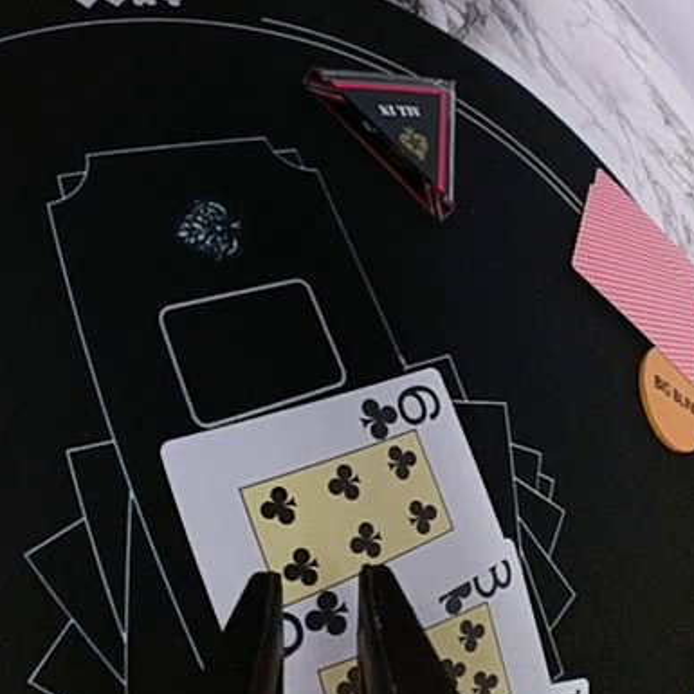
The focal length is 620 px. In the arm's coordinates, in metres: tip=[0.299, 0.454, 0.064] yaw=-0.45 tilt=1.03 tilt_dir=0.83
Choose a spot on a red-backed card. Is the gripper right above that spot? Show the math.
Red-backed card: at (624, 255)
Where the gripper would land: (232, 597)
Gap right in the image ≈ 0.177 m
Gap up in the image ≈ 0.135 m
Image right, in the arm's axes = (cos(yaw), sin(yaw)) = (cos(-0.45), sin(-0.45)) = (0.900, -0.435)
Image up, in the arm's axes = (-sin(yaw), cos(yaw)) = (0.435, 0.900)
Move = gap right × image right + gap up × image up = 0.177 × (0.900, -0.435) + 0.135 × (0.435, 0.900) = (0.218, 0.045) m
Goal = tip + move = (0.299, 0.454) + (0.218, 0.045) = (0.517, 0.499) m
Distance to move = √(0.218² + 0.045²) = 0.223 m
Lined up (within 0.02 m)? 0.223 ≥ 0.02, so no
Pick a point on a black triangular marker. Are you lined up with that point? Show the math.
Black triangular marker: at (399, 116)
Where the gripper would land: (232, 597)
Gap right in the image ≈ 0.053 m
Gap up in the image ≈ 0.161 m
Image right, in the arm's axes = (cos(yaw), sin(yaw)) = (cos(-0.45), sin(-0.45)) = (0.900, -0.435)
Image up, in the arm's axes = (-sin(yaw), cos(yaw)) = (0.435, 0.900)
Move = gap right × image right + gap up × image up = 0.053 × (0.900, -0.435) + 0.161 × (0.435, 0.900) = (0.118, 0.122) m
Goal = tip + move = (0.299, 0.454) + (0.118, 0.122) = (0.417, 0.576) m
Distance to move = √(0.118² + 0.122²) = 0.170 m
Lined up (within 0.02 m)? 0.170 ≥ 0.02, so no
